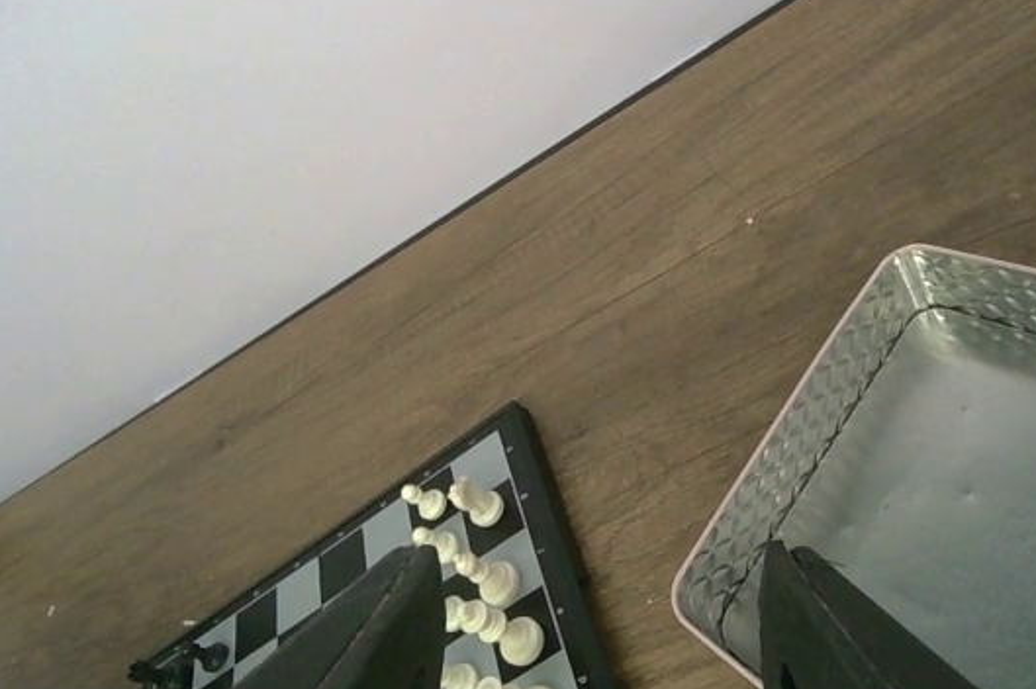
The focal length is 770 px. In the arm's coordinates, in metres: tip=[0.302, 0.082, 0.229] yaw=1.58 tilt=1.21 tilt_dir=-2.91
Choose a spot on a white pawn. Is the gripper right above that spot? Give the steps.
White pawn: at (480, 504)
Spot straight below the gripper: below the image
Gap right in the image ≈ -0.178 m
Gap up in the image ≈ 0.140 m
Image right, in the arm's axes = (cos(yaw), sin(yaw)) = (cos(1.58), sin(1.58)) = (-0.009, 1.000)
Image up, in the arm's axes = (-sin(yaw), cos(yaw)) = (-1.000, -0.009)
Move = gap right × image right + gap up × image up = -0.178 × (-0.009, 1.000) + 0.140 × (-1.000, -0.009) = (-0.138, -0.179) m
Target = tip + move = (0.302, 0.082) + (-0.138, -0.179) = (0.164, -0.097) m
Distance to move = √((-0.138)² + (-0.179)²) = 0.226 m
Lined up (within 0.02 m)? 0.226 ≥ 0.02, so no
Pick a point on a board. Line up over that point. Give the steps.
Board: at (498, 457)
Spot straight below the gripper: below the image
Gap right in the image ≈ -0.177 m
Gap up in the image ≈ 0.171 m
Image right, in the arm's axes = (cos(yaw), sin(yaw)) = (cos(1.58), sin(1.58)) = (-0.009, 1.000)
Image up, in the arm's axes = (-sin(yaw), cos(yaw)) = (-1.000, -0.009)
Move = gap right × image right + gap up × image up = -0.177 × (-0.009, 1.000) + 0.171 × (-1.000, -0.009) = (-0.169, -0.179) m
Target = tip + move = (0.302, 0.082) + (-0.169, -0.179) = (0.133, -0.097) m
Distance to move = √((-0.169)² + (-0.179)²) = 0.246 m
Lined up before the move (within 0.02 m)? 0.246 ≥ 0.02, so no
